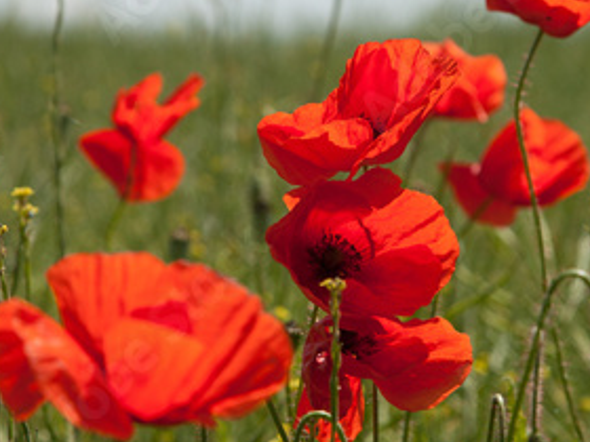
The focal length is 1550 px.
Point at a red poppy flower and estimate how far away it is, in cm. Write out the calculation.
Location: (359, 114)
Edges: (274, 167), (447, 59)
Size in pixels = √((447 − 274)² + (167 − 59)²) = 204 px
Actual size ≈ 5.2 cm
Depth = focal length × actual size ÷ size in pixels = 1550 × 5.2 ÷ 204 = 39.5 cm
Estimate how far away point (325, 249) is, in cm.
39.9
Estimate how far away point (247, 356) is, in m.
0.327
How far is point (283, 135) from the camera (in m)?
0.393
